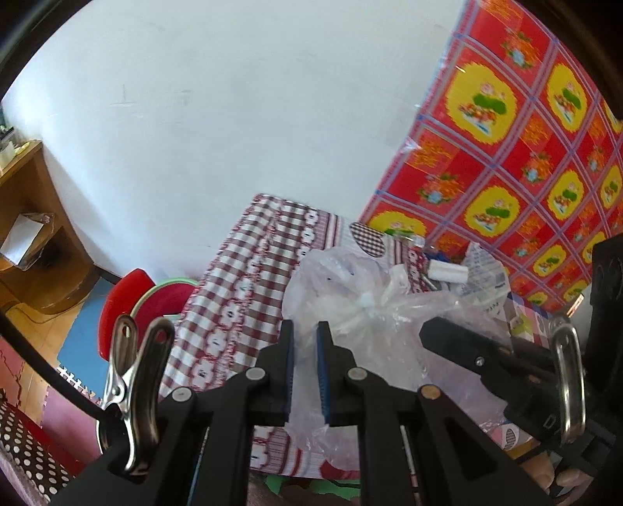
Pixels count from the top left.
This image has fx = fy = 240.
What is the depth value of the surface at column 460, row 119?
22.5 centimetres
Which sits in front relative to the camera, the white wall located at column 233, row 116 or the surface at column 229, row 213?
the white wall located at column 233, row 116
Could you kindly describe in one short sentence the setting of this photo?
It appears to be an indoor room with a plain pale wall and brightly patterned coverings.
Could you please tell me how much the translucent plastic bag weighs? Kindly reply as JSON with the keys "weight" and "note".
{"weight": null, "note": "The weight cannot be determined from the photo."}
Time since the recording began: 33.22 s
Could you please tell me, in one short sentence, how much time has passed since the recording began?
33.22 s have passed since the recording began.
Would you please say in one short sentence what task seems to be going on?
The gripper seems to be reaching for or handling a translucent plastic bag.
